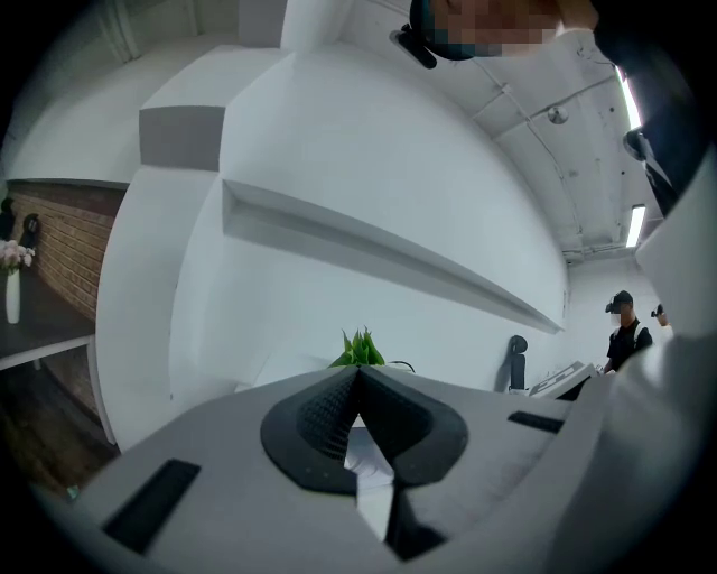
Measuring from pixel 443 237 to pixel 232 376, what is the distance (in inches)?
41.93

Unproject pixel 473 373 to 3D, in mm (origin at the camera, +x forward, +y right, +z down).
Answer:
(991, 826, 640)

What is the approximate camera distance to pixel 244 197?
53.5 cm

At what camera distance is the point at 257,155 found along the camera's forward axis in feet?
1.466

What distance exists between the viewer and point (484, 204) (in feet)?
2.864

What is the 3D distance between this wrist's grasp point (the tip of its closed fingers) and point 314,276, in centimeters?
59.2

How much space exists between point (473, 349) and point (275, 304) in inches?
48.40

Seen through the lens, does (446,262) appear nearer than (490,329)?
Yes

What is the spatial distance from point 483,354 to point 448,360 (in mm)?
412

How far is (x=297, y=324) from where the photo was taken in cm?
63.2

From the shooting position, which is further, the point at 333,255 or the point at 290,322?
the point at 333,255

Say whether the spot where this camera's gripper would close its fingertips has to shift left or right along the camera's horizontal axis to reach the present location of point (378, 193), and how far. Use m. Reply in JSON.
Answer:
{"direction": "right", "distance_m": 0.069}

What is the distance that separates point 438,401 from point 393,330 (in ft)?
2.444

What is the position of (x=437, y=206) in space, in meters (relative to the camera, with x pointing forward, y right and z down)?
(0.705, 0.370, -0.364)

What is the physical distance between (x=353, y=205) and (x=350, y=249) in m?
0.205

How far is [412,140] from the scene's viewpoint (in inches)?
27.25

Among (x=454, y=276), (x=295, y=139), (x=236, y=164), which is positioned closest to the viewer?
(x=236, y=164)

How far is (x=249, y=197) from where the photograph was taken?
533mm

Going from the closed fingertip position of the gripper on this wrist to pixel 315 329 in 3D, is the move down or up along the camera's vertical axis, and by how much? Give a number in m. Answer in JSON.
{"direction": "down", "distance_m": 0.125}

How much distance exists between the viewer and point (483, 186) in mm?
895

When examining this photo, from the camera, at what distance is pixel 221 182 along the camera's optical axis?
414 mm

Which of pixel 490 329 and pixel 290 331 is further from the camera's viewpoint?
pixel 490 329

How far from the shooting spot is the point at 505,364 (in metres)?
1.175

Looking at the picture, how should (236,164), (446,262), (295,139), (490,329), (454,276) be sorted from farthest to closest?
(490,329) > (454,276) > (446,262) > (295,139) > (236,164)

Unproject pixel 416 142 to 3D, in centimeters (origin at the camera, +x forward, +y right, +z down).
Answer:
(70.0, 30.2, -73.7)

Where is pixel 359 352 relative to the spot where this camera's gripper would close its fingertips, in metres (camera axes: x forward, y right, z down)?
(0.225, -0.006, 0.087)

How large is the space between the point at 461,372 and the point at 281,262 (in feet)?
4.018
